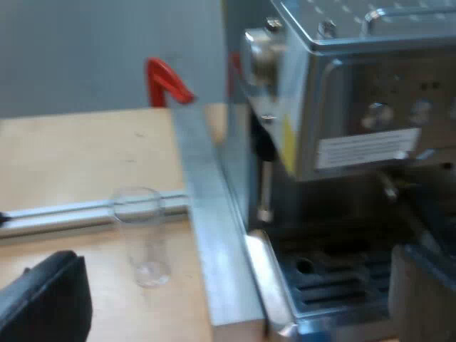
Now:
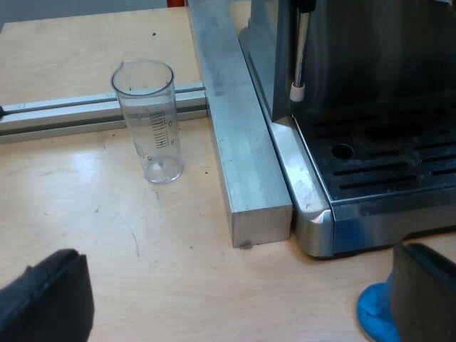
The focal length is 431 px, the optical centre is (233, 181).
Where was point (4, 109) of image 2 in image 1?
[7, 215]
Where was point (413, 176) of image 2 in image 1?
[364, 292]
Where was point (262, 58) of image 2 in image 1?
[238, 179]
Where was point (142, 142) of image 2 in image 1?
[135, 257]
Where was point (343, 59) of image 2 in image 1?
[304, 190]
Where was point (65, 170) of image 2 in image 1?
hidden
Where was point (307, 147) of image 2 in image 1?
[276, 261]
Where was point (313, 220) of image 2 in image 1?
[282, 333]
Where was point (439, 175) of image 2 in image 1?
[383, 291]
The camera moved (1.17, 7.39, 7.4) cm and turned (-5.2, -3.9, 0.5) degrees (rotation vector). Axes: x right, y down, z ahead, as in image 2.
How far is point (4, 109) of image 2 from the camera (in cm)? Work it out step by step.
In image 1: (7, 215)
Lens distortion: small
With the camera's turn undone = (7, 215) rotated by (5.2, 3.9, -0.5) degrees = (44, 177)
Disparity in y = 177 − 109 = 68 px
Pixels from centre = 177 − 181 = -4 px
Depth = (focal length × move down − pixels from centre × move ahead) / disparity = (431 × 7.39 − (-4) × 7.4) / 68 = (3185.09 − (-29.6)) / 68 = 3214.69 / 68 = 47.3 cm
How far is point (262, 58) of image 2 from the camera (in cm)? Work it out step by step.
In image 1: (238, 179)
Lens distortion: small
With the camera's turn undone = (238, 179) rotated by (5.2, 3.9, -0.5) degrees = (267, 140)
Disparity in y = 140 − 58 = 82 px
Pixels from centre = 140 − 181 = -41 px
Depth = (focal length × move down − pixels from centre × move ahead) / disparity = (431 × 7.39 − (-41) × 7.4) / 82 = (3185.09 − (-303.4)) / 82 = 3488.49 / 82 = 42.5 cm
